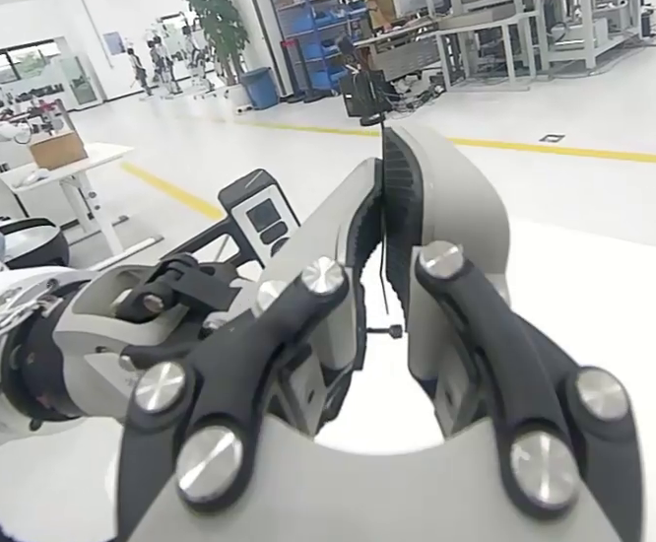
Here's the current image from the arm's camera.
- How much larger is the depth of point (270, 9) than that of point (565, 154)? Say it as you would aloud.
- Two hundred thirty-six centimetres
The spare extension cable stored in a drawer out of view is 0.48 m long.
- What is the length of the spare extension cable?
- 0.48 m
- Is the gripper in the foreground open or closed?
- It is closed, with its fingertips pinching a thin black item.
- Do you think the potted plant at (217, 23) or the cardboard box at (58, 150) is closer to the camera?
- The cardboard box
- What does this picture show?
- A robot gripper seen from its wrist camera holds a thin black item above a white surface, with another robot arm beside it and a workshop-like room behind.
